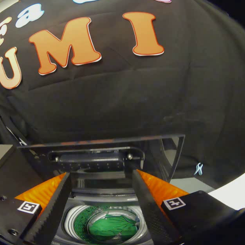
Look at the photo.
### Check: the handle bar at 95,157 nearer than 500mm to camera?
Yes.

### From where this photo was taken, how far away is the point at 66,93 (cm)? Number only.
65.5

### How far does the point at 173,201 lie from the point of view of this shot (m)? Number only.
0.073

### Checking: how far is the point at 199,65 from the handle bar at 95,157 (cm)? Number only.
78.5

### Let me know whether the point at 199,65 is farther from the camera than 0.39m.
Yes.

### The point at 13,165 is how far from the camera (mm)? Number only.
225

